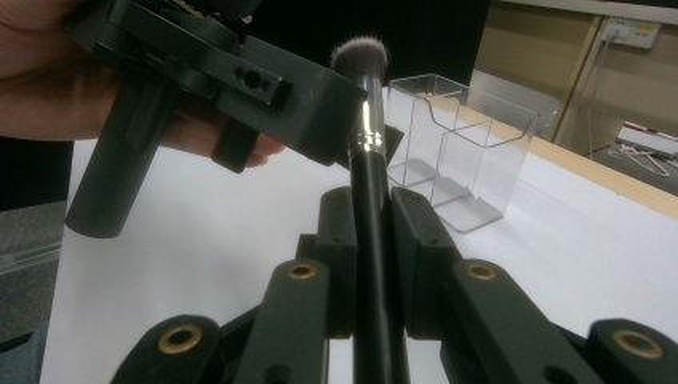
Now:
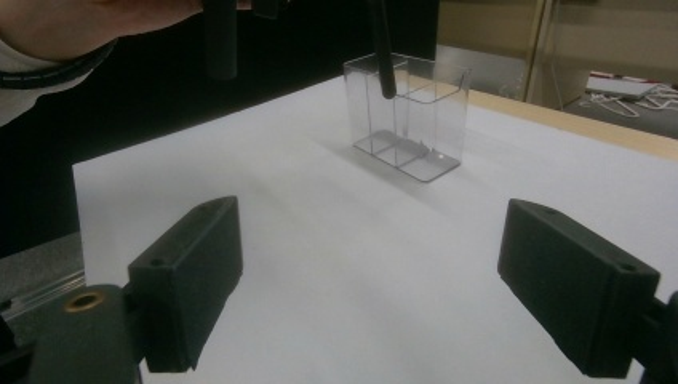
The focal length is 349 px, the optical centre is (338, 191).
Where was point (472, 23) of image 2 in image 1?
[512, 53]
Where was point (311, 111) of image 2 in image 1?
hidden
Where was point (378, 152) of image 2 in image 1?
[411, 185]
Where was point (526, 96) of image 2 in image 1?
[556, 137]
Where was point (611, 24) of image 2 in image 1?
[660, 78]
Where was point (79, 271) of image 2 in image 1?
hidden
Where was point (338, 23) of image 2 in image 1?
[377, 31]
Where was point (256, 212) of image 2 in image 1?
[264, 233]
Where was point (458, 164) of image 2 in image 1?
[500, 216]
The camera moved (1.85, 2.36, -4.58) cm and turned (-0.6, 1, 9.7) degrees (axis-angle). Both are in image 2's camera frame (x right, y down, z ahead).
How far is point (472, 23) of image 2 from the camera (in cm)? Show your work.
In image 1: (512, 53)
Lens distortion: small
Without the rotation = (512, 53) rotated by (0.6, -1, -9.7) degrees = (479, 23)
Disparity in x = 479 - 472 = 7 px, too small to triangulate
Estimated depth ≈ 164.0 cm
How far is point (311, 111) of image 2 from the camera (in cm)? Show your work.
In image 1: hidden, so can't triangulate
Estimated depth ≈ 54.1 cm
